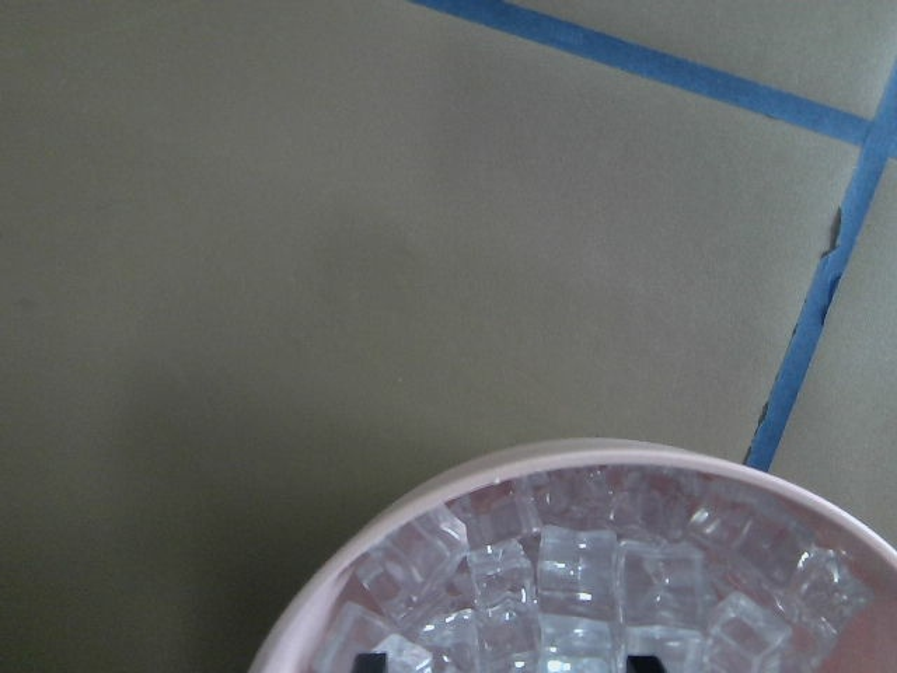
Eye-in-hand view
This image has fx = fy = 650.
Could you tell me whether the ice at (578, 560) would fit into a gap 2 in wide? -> Yes.
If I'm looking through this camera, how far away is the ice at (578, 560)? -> Approx. 20.1 cm.
